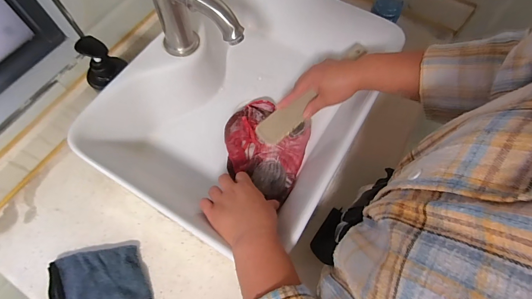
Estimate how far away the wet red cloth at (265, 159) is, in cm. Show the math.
Edges: (225, 125), (300, 167)
True span ~ 14.9 cm
Apparent span = sqrt((300 - 225)**2 + (167 - 125)**2) = 86 px
Focal length ~ 290 px
Depth = focal length * true span / apparent span = 290 * 14.9 / 86 = 50.2 cm
